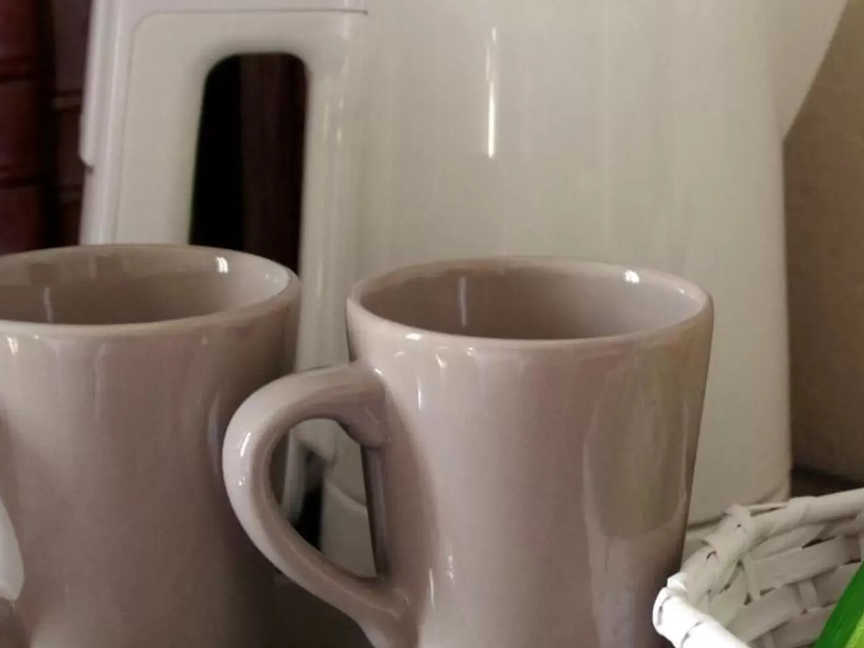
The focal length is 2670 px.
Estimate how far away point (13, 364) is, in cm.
55.3
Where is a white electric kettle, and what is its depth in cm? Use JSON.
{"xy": [484, 117], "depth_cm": 62.5}
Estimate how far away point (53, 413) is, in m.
0.556
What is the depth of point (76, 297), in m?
0.610
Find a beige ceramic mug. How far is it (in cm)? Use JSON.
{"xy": [504, 496], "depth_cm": 55.1}
